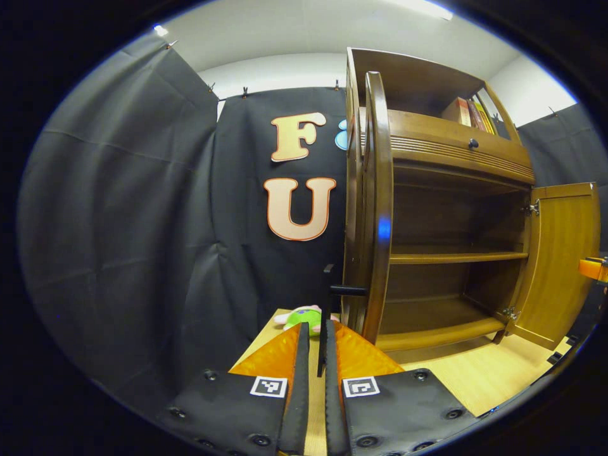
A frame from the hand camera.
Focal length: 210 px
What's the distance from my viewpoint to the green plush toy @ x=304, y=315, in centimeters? 66 cm.
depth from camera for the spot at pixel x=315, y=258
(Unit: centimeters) 91 cm.
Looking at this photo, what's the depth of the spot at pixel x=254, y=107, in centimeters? 95 cm.
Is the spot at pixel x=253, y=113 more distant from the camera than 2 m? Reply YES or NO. NO.
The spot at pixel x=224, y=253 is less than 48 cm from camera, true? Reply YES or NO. NO.
